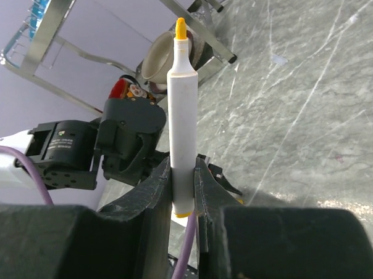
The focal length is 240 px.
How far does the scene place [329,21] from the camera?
400 mm

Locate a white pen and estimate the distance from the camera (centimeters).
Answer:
(182, 111), 10.7 centimeters

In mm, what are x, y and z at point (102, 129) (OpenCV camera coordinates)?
(-90, -10, 261)

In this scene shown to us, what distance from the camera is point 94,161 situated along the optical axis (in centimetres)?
28.3

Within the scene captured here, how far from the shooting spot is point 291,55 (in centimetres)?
43.5

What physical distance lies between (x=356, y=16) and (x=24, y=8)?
2.974 feet

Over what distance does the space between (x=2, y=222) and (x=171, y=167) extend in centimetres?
9.4

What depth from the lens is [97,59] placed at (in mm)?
884

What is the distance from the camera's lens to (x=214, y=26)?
2.345 feet

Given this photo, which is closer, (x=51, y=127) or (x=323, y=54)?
(x=51, y=127)

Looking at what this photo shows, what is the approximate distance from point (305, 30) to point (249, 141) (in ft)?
0.762

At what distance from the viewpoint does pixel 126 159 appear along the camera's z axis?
0.951ft

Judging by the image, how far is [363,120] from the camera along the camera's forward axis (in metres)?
0.298

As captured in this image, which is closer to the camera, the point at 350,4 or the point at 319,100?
the point at 319,100

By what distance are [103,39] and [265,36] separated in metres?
0.655

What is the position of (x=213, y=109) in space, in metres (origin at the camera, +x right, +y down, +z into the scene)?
(0.062, -0.069, 0.553)

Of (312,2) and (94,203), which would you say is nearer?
(312,2)

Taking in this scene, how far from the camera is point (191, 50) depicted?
638mm
